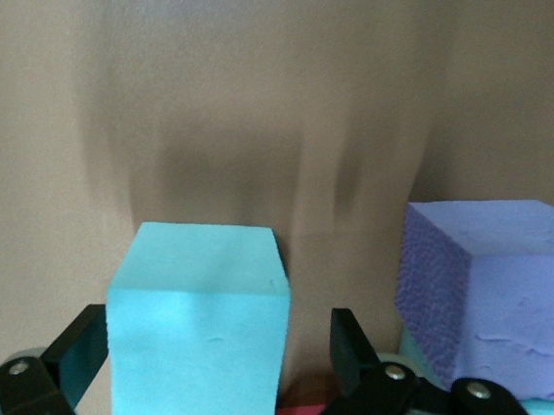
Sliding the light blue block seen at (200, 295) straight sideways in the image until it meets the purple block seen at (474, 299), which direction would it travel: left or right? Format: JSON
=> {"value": "right"}
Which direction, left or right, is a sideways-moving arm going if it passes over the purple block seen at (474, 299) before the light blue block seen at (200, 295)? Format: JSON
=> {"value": "left"}
